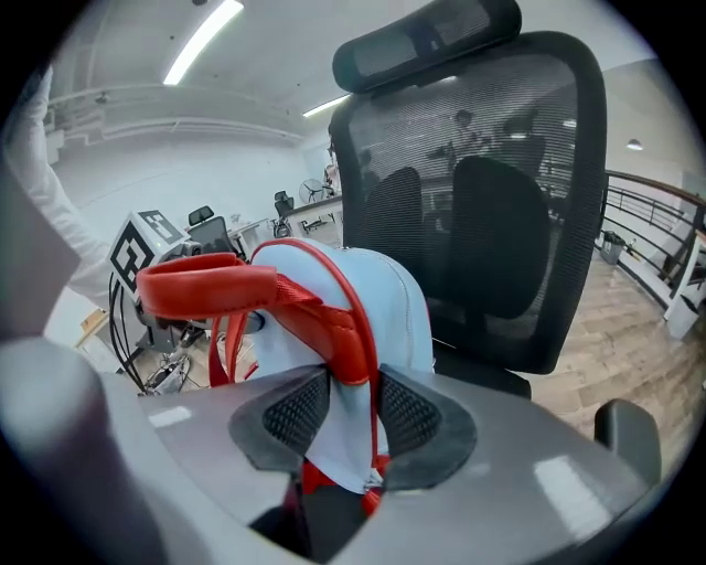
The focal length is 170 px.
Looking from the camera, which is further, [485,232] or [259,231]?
[259,231]

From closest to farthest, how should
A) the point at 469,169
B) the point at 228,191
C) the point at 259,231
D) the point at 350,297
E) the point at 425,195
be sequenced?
1. the point at 350,297
2. the point at 469,169
3. the point at 425,195
4. the point at 228,191
5. the point at 259,231

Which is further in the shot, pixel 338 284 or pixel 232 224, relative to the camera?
pixel 232 224

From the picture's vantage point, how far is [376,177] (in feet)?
0.99

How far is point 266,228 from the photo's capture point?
382.5 centimetres

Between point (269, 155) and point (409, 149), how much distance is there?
523.3cm

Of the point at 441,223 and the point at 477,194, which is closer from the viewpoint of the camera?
the point at 477,194

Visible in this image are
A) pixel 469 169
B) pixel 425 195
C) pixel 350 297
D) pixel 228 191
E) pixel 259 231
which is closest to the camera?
pixel 350 297

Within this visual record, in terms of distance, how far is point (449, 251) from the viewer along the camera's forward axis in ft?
0.84

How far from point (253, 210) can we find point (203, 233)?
2.11m

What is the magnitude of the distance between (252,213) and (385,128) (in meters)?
4.29

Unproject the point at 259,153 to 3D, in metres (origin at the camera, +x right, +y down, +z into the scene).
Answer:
(-2.412, -3.325, 3.341)

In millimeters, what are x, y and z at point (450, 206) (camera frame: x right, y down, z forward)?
(156, -122, 232)

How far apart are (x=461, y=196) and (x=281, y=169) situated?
5.39 m

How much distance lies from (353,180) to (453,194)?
0.722 ft

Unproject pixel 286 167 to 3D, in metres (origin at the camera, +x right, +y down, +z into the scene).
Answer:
(-1.974, -3.406, 4.153)

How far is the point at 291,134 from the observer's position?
3.58 meters

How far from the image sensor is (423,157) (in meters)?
0.23

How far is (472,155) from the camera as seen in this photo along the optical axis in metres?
0.18

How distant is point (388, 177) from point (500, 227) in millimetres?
212

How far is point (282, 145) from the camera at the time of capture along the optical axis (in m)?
3.89

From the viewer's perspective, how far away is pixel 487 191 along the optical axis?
0.18 meters

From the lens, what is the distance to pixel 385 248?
34.0 centimetres
